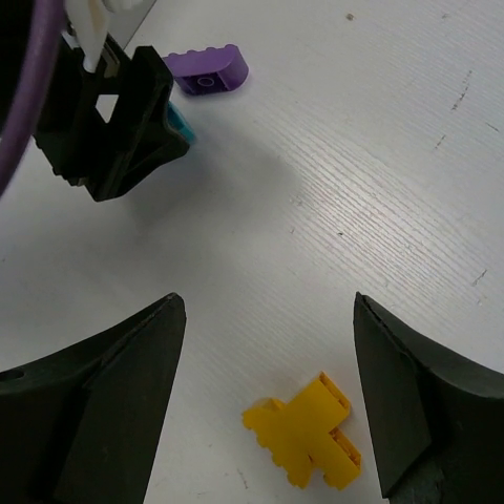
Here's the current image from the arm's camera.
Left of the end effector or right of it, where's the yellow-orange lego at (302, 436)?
right
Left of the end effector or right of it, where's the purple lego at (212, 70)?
left
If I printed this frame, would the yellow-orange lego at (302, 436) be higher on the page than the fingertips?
no
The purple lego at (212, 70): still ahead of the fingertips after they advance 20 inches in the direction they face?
no
